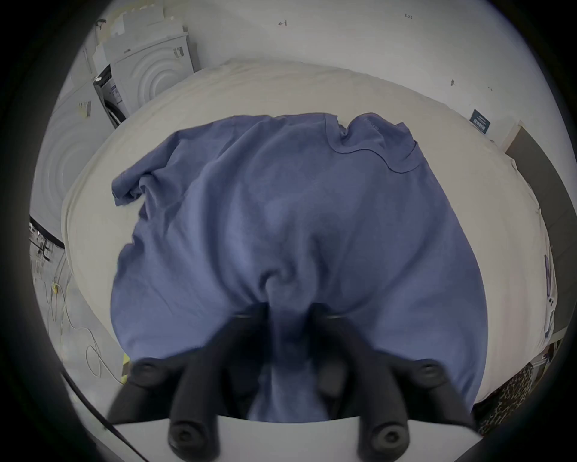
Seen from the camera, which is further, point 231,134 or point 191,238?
point 231,134

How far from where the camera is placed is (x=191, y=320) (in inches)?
5.00

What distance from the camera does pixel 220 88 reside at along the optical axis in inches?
13.20

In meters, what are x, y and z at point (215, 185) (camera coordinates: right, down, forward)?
(-0.079, -0.050, 0.169)

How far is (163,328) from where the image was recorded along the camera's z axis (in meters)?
0.122

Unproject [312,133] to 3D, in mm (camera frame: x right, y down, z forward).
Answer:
(32, -137, 211)

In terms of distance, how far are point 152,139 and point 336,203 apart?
364 mm

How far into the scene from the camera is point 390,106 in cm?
28.6

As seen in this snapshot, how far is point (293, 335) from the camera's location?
11.2 centimetres

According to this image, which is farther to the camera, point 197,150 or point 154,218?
point 197,150

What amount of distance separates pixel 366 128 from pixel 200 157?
0.784ft

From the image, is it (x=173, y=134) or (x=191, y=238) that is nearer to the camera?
(x=191, y=238)

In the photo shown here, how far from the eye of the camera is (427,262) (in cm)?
14.6

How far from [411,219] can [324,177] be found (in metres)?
0.115

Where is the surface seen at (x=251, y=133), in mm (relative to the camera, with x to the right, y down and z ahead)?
(-51, -135, 205)

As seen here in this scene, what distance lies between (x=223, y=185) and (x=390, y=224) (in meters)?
0.187

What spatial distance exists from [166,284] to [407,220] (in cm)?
27.3

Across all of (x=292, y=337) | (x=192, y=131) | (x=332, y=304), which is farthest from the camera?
(x=192, y=131)

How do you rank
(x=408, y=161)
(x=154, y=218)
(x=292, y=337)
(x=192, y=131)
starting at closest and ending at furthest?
(x=292, y=337) → (x=154, y=218) → (x=408, y=161) → (x=192, y=131)

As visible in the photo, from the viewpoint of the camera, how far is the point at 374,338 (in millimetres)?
124

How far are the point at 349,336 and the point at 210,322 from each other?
114 millimetres

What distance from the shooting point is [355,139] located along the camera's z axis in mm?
205

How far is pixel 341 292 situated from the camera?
140 millimetres
